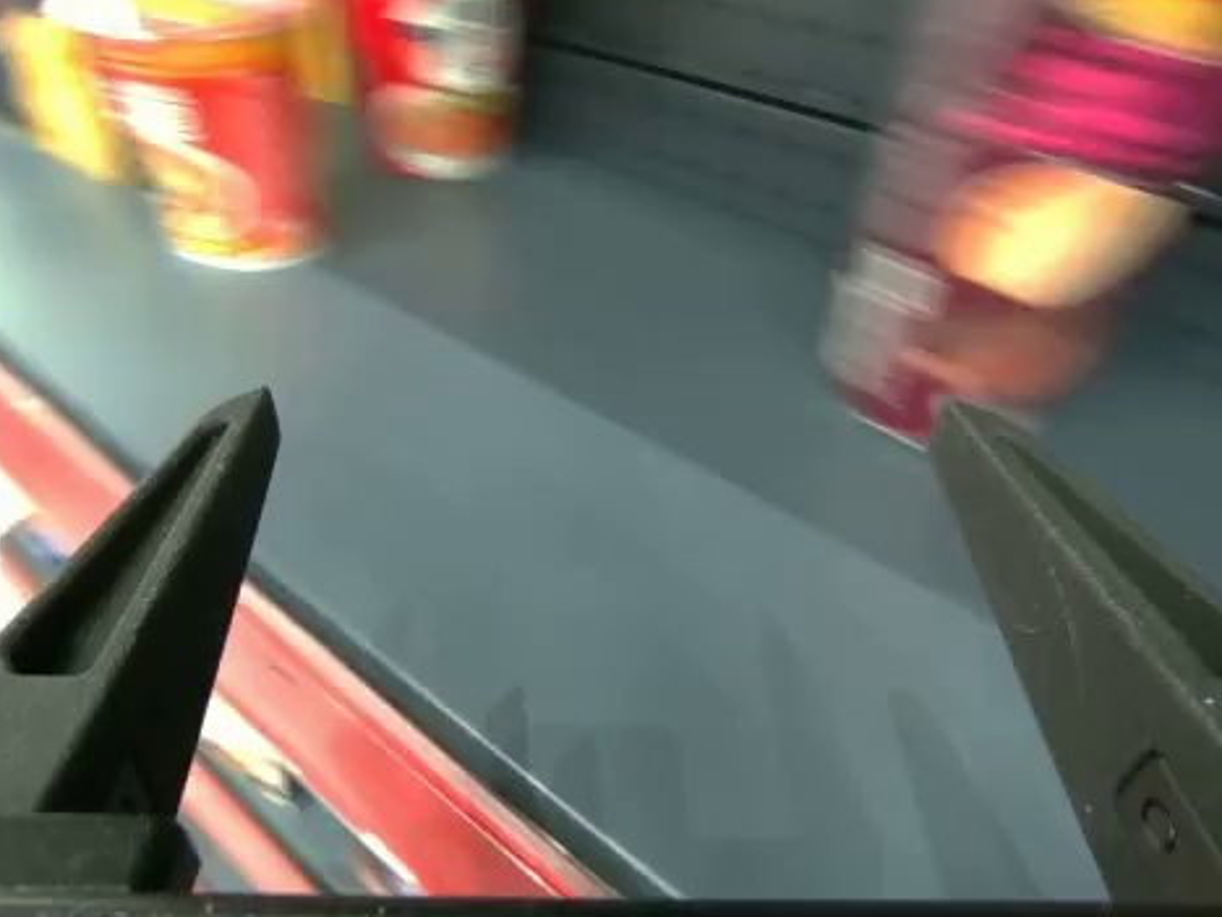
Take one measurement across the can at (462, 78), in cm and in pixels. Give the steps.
Physical span ≈ 8.7 cm
Endpoints: (361, 78), (518, 78)
Span in the image = 518 - 361 = 157 px
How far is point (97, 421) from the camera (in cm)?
34.1
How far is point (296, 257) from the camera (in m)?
0.417
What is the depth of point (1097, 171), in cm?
23.4
